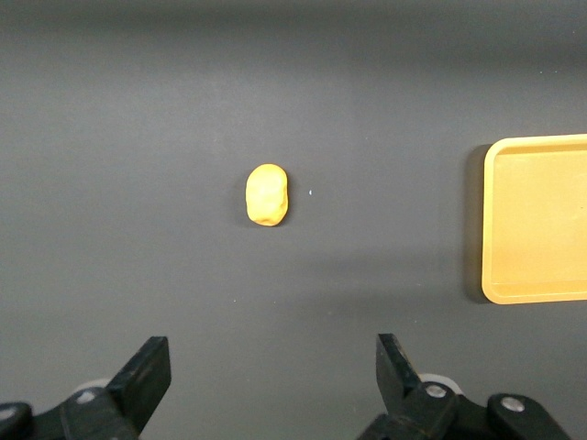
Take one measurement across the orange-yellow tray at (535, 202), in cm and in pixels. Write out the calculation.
Real size ≈ 26.3 cm
Opposite edges: (534, 137), (534, 302)
Apparent size = 302 - 137 = 165 px
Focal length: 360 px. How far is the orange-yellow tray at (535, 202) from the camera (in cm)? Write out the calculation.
Depth = focal length × real size / apparent size = 360 × 26.3 / 165 = 57.4 cm
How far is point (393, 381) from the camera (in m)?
0.123
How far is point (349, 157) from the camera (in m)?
0.566
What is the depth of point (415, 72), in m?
0.549
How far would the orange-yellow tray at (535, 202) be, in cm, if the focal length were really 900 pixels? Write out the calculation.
Depth = focal length × real size / apparent size = 900 × 26.3 / 165 = 143.5 cm
